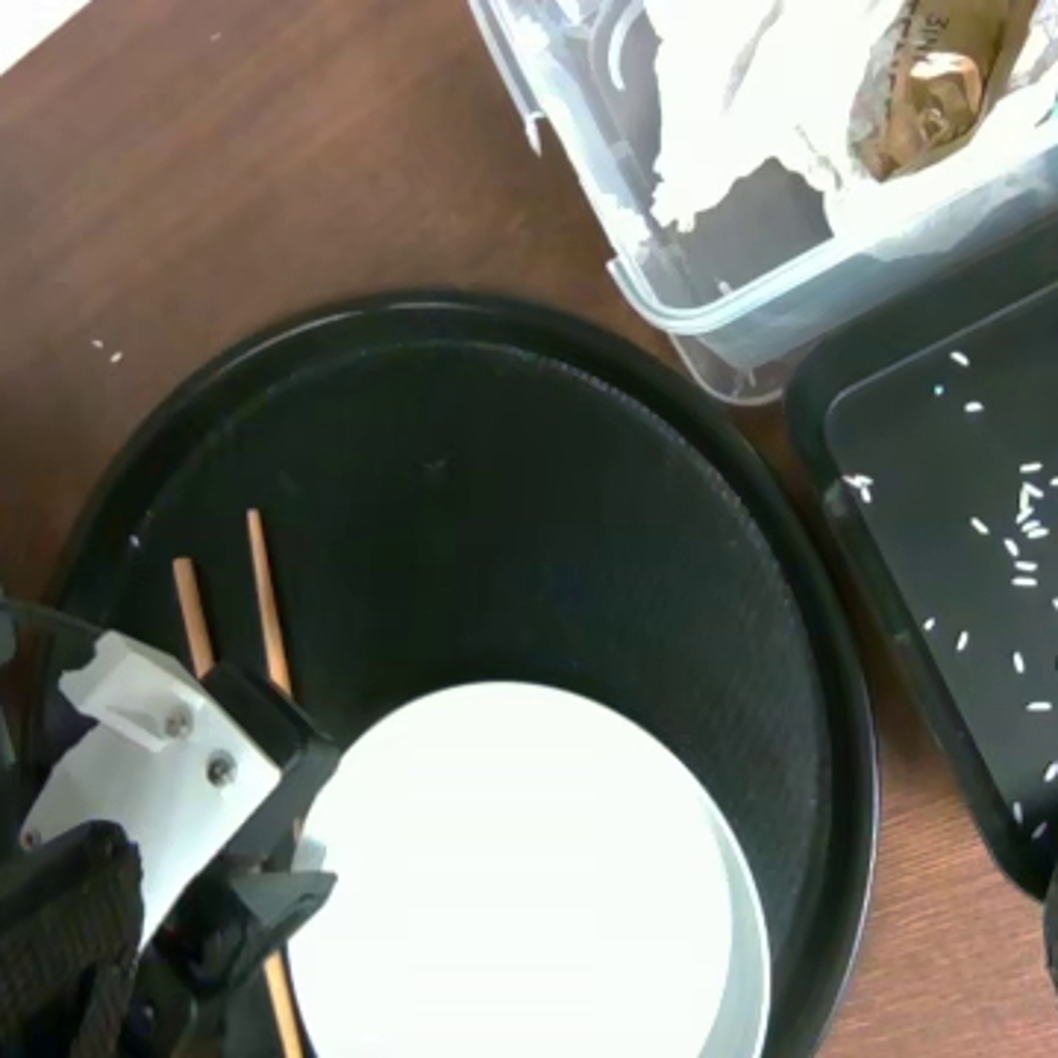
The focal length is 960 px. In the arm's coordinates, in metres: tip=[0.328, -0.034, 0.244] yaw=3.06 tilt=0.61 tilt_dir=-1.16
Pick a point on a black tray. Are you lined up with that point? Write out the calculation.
Black tray: at (533, 527)
Where the gripper would land if lowered vertically: (817, 694)
Gap right in the picture ~ -0.105 m
Gap up in the picture ~ 0.061 m
Picture right, in the arm's axes = (cos(yaw), sin(yaw)) = (cos(3.06), sin(3.06)) = (-0.997, 0.082)
Picture up, in the arm's axes = (-sin(yaw), cos(yaw)) = (-0.082, -0.997)
Move = gap right * picture right + gap up * picture up = -0.105 * (-0.997, 0.082) + 0.061 * (-0.082, -0.997) = (0.100, -0.069) m
New position = tip + move = (0.328, -0.034) + (0.100, -0.069) = (0.428, -0.103) m
Distance to move = sqrt(0.100**2 + (-0.069)**2) = 0.121 m
Lined up (within 0.02 m)? 0.121 >= 0.02, so no
